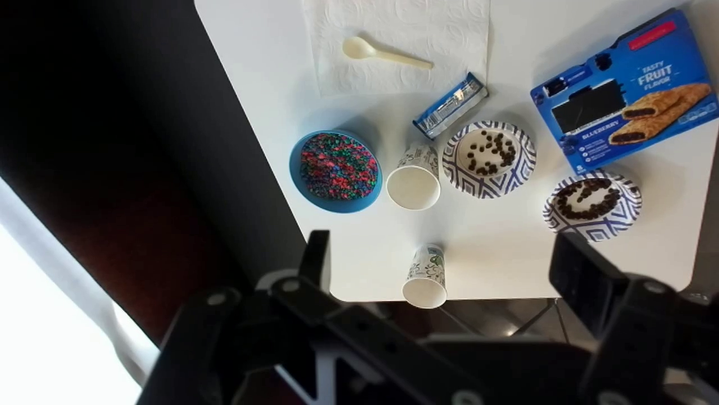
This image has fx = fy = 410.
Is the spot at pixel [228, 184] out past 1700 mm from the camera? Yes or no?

No

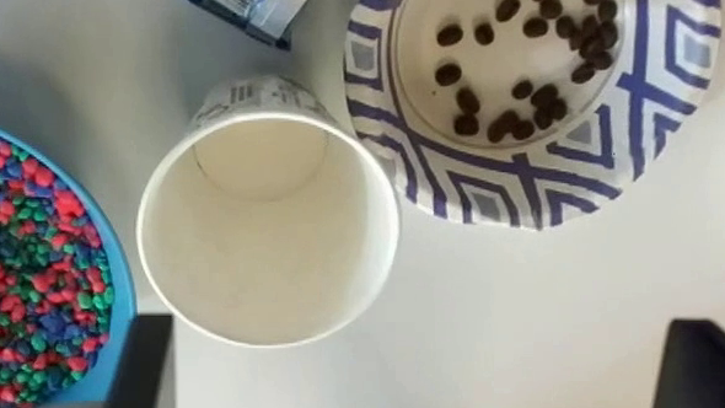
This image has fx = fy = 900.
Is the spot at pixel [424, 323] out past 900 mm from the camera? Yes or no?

No

